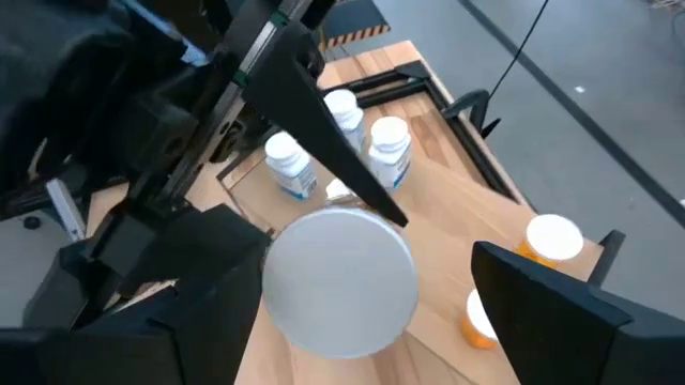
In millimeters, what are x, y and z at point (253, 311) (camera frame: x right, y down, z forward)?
(-24, 32, 95)

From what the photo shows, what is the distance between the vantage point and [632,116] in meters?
1.661

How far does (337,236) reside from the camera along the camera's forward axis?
10.0 centimetres

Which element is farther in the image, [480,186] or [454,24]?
[454,24]

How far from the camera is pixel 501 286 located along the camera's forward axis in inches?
3.55

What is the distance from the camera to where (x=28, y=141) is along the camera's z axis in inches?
3.20

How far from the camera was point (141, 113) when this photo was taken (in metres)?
0.106

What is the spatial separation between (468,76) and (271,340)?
75.34 inches

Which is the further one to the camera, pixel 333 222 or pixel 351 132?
pixel 351 132

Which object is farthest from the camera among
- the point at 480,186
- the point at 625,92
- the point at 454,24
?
the point at 454,24

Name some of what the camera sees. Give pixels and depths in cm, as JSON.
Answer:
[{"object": "white cap", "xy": [336, 280], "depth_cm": 10.1}]

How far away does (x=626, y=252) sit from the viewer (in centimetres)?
131.0

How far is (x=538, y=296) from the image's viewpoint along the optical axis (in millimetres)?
76

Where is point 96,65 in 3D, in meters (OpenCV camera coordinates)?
(-0.062, -0.033, 0.087)

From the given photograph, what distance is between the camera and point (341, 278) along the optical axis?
0.331 feet

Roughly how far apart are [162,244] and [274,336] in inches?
16.70

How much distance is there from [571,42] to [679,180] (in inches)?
39.80

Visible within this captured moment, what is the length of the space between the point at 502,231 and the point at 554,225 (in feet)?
0.251
